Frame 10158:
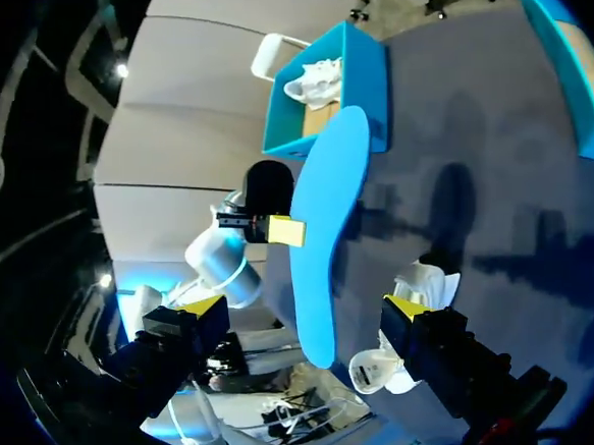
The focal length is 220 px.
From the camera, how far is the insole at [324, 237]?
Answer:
roughly 6.5 in
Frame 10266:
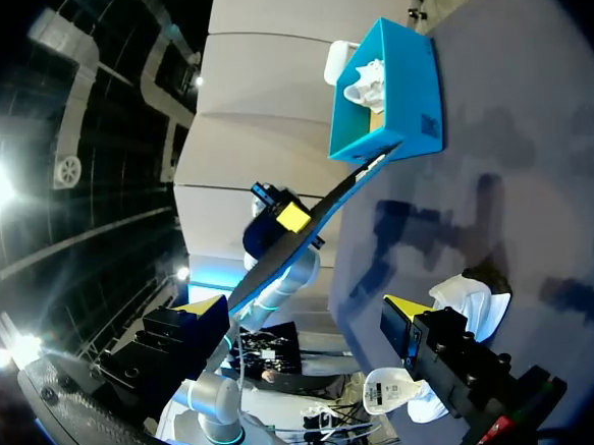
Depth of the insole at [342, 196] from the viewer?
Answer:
roughly 7.8 in
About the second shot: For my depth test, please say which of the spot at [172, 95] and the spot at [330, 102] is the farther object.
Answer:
the spot at [172, 95]
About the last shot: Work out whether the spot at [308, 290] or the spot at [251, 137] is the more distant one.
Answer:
the spot at [308, 290]
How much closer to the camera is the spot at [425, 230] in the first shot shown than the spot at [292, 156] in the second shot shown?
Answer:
53.4 in
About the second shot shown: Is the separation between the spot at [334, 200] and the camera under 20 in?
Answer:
yes
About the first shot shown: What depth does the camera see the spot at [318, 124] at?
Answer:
roughly 24.9 in
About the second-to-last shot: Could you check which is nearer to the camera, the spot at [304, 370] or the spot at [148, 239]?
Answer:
the spot at [148, 239]
